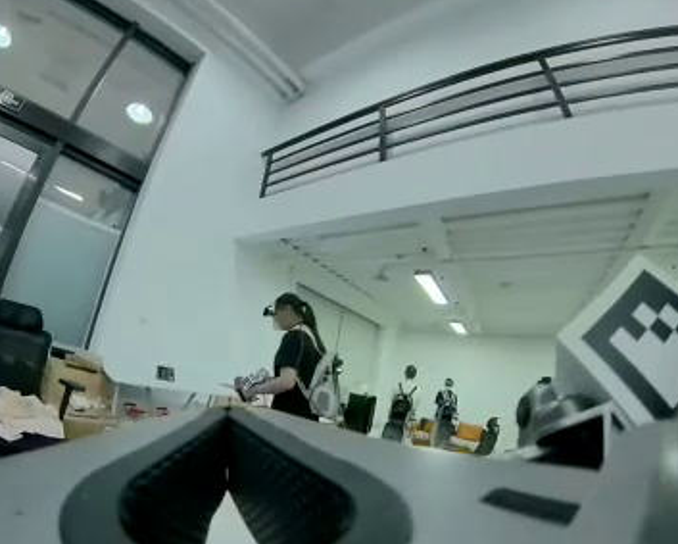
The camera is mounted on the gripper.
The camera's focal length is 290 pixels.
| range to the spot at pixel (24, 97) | 4.3 ft |
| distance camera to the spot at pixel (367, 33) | 10.3 ft |
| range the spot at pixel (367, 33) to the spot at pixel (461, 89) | 5.3 ft |
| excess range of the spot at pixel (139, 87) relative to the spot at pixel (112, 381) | 2.7 ft |
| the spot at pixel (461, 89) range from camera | 8.1 ft |
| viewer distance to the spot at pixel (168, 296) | 8.0 ft |
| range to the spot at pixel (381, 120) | 9.1 ft |
